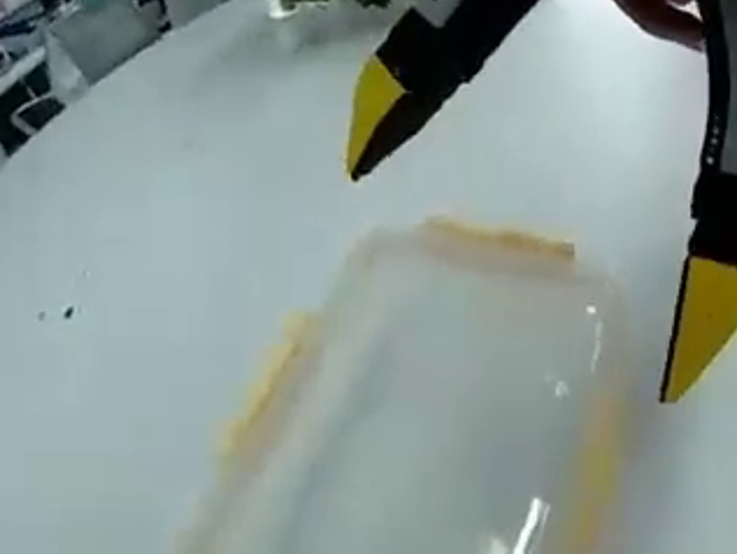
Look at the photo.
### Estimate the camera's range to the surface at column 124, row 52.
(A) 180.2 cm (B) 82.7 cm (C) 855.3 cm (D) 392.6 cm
A

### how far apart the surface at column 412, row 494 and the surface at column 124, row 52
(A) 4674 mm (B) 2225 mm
B

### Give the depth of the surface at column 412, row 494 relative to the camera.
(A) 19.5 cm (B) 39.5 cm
A

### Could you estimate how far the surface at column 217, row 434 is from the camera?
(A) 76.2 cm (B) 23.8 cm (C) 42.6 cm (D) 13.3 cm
B

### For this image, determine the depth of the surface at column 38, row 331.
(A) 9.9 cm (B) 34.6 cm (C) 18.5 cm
B

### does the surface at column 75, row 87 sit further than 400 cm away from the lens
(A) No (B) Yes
A

